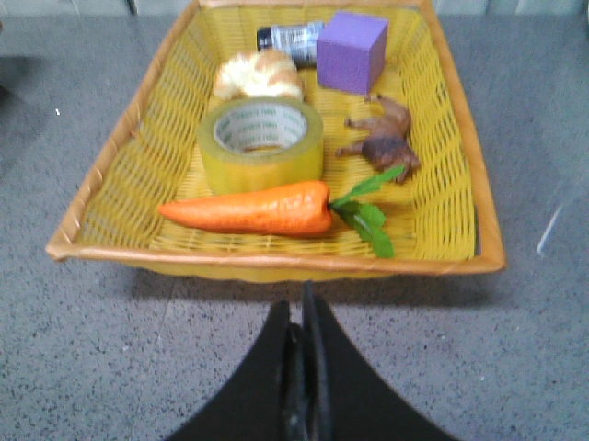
how far sideways is the tape near column 259, row 142 from the tool tip
[centimeters] No need to be exact. Don't use digits.
Left four centimetres.
Would the tool's pointing direction hit within 3 centimetres of the carrot near column 293, row 209?
No.
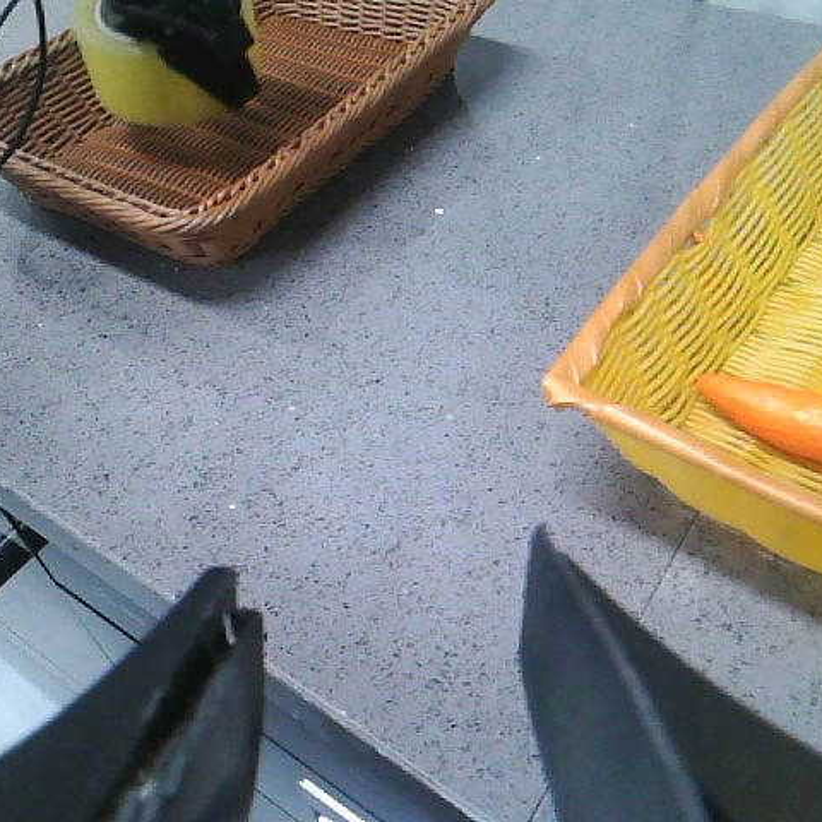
how far sideways is the yellow basket near column 764, row 281 from the tool tip
[centimeters] No need to be exact. Don't use digits.
Right twenty centimetres.
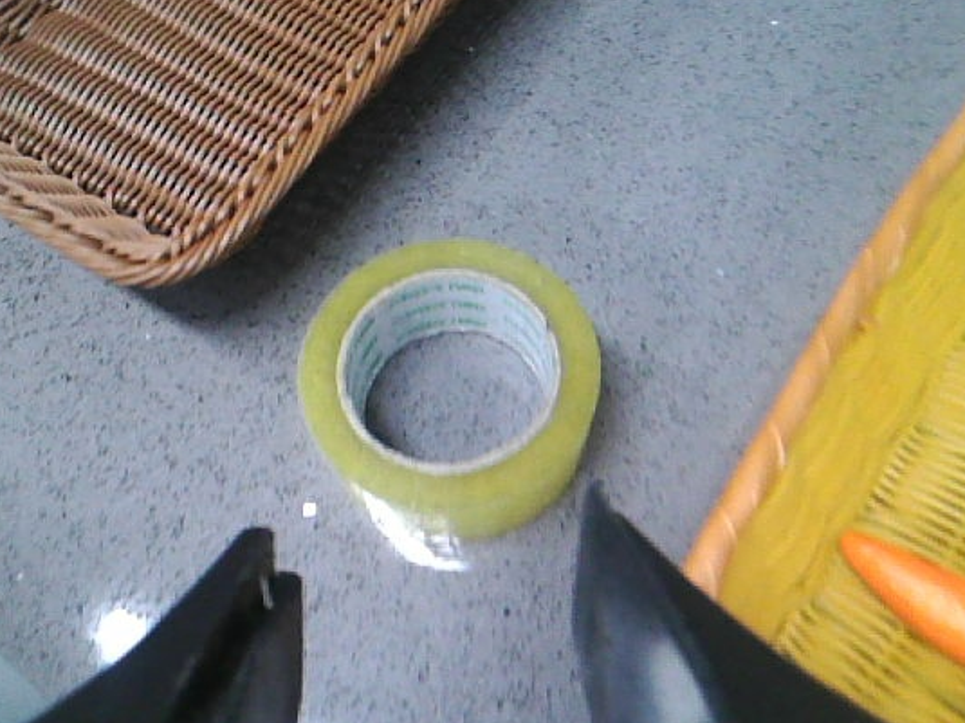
how far sideways is the carrot near column 947, row 608 from the tool tip
[centimeters] No need to be exact. Don't use digits.
Right sixteen centimetres.
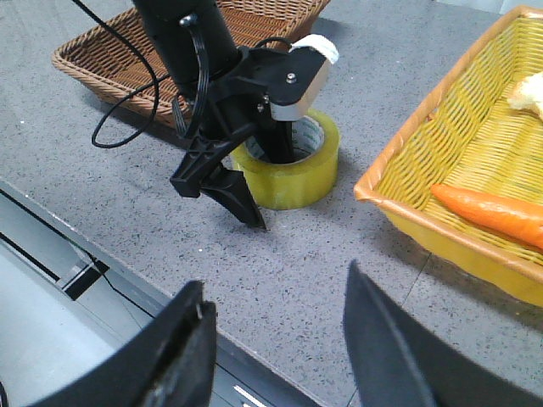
how far sideways is the carrot near column 517, row 218 from the tool tip
[centimeters] No need to be exact. Don't use digits.
Right nineteen centimetres.
